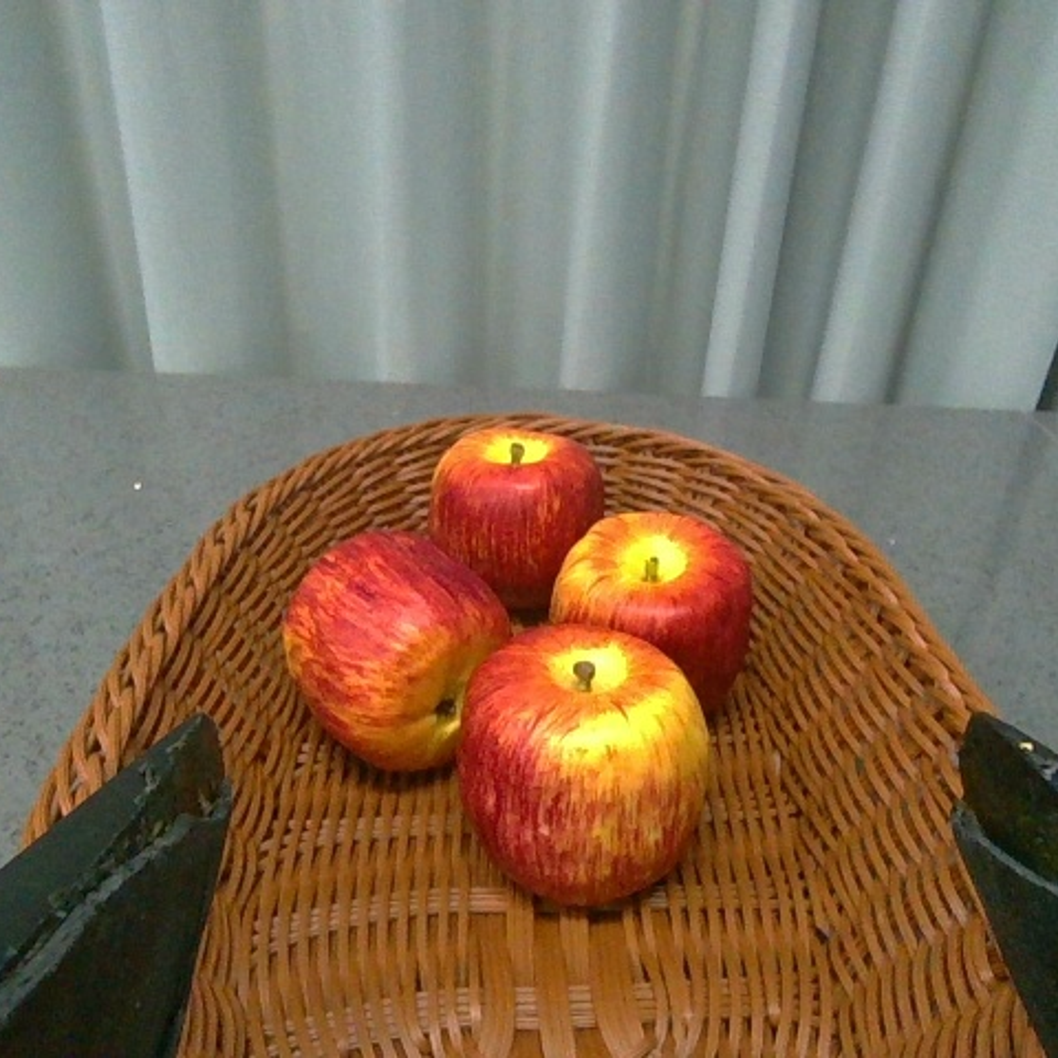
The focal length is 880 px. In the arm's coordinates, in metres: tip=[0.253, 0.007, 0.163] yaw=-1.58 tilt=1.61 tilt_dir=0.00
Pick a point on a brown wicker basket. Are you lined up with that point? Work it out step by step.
Brown wicker basket: pixel (818, 926)
Spot straight below the gripper: below the image
Offset right in the image: about 0.085 m
Offset up in the image: about 0.086 m
Image right, in the arm's axes = (cos(yaw), sin(yaw)) = (cos(-1.58), sin(-1.58)) = (-0.009, -1.000)
Image up, in the arm's axes = (-sin(yaw), cos(yaw)) = (1.000, -0.009)
Move = offset right * image right + offset up * image up = 0.085 * (-0.009, -1.000) + 0.086 * (1.000, -0.009) = (0.085, -0.086) m
Target = tip + move = (0.253, 0.007) + (0.085, -0.086) = (0.338, -0.079) m
Length of the move = sqrt(0.085^2 + (-0.086)^2) = 0.121 m
Lined up (within 0.02 m)? 0.121 >= 0.02, so no
